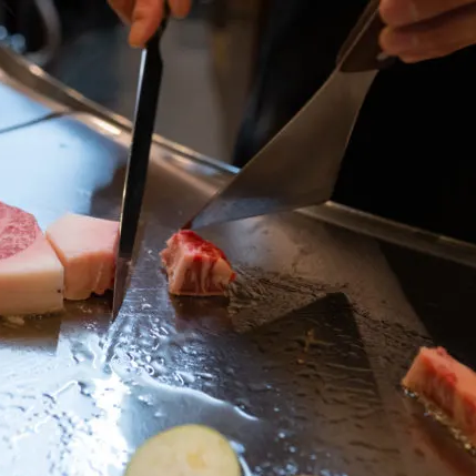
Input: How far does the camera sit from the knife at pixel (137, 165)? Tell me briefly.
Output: Looks like 76.5 centimeters.
